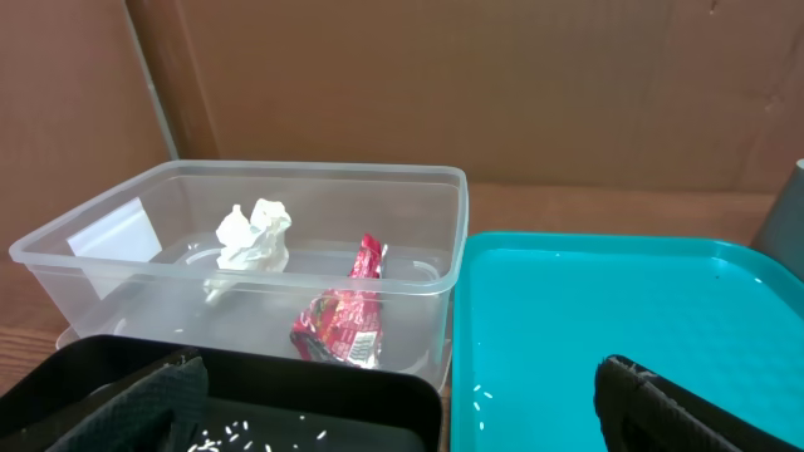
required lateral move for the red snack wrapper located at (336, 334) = left
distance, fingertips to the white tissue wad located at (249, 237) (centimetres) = 29
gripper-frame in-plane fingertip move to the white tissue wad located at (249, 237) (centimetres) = left 13, down 9
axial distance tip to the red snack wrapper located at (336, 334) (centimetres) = 15
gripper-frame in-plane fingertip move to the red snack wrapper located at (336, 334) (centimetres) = left 5, down 12
